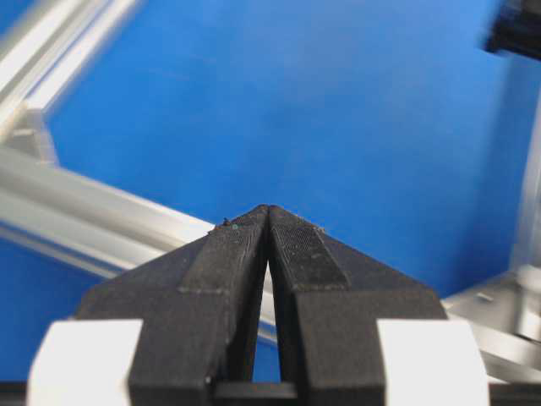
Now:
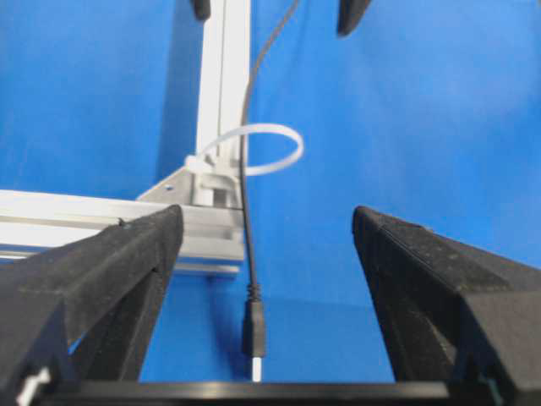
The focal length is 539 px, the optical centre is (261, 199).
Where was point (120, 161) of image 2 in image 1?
[409, 243]
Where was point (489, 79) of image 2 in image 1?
out of view
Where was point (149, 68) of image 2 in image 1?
[457, 129]
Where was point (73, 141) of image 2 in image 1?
[354, 204]
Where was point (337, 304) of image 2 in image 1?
out of view
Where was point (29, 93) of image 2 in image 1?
[312, 134]
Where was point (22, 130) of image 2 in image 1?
[298, 177]
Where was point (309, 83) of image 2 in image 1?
out of view
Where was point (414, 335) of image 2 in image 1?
on the gripper
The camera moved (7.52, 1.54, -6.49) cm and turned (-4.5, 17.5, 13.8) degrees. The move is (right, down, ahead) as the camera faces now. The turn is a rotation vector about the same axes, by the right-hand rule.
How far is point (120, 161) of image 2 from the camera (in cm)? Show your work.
Match in image 1: (409, 243)
Lens distortion: small
Corrected for the turn = (409, 243) rotated by (4.5, -17.5, -13.8) degrees = (243, 184)
Disparity in x = 243 − 120 = 123 px
Pixels from centre = 243 − 261 = -18 px
Depth = (focal length × move right − pixels from centre × move ahead) ÷ disparity = (539 × 7.52 − (-18) × (-6.49)) ÷ 123 = (4053.28 − 116.82) ÷ 123 = 3936.46 ÷ 123 = 32.0 cm
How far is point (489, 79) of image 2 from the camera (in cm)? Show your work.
Match in image 1: out of view, so can't triangulate
Depth ≈ 41.6 cm
